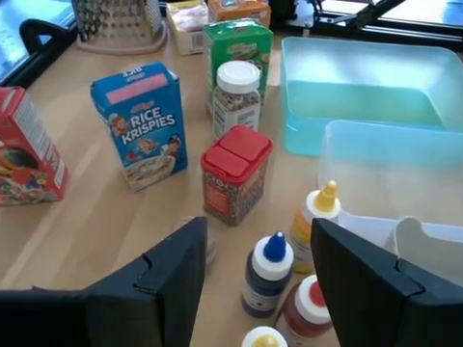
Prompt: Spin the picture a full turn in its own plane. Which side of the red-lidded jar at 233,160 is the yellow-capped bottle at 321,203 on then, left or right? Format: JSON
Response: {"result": "right"}

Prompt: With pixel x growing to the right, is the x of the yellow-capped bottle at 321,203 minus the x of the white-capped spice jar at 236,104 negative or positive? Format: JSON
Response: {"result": "positive"}

